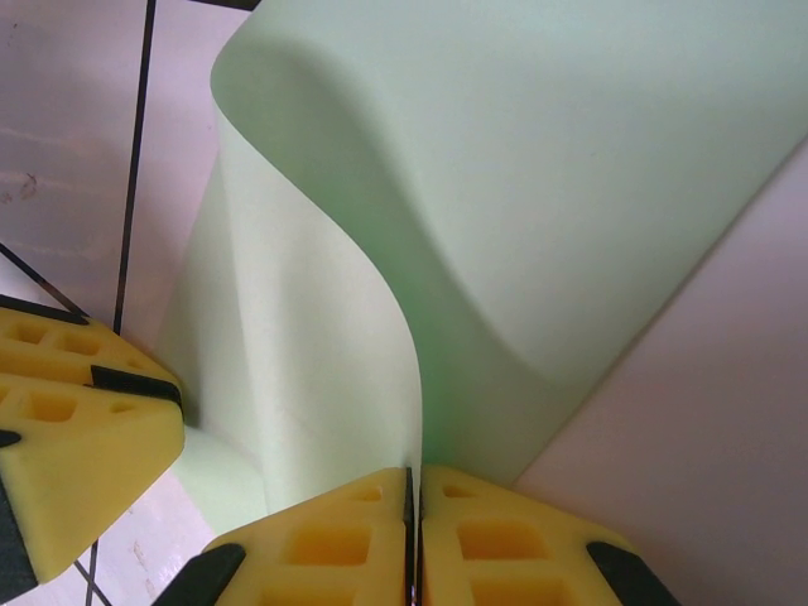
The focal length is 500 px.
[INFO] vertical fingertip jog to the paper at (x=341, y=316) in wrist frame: 0.026 meters up.
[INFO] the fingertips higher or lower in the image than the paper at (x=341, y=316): Lower.
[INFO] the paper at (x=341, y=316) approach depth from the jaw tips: 0.021 meters.
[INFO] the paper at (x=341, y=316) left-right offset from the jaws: 0.015 meters left.
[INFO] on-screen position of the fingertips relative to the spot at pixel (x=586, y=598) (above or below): Above.
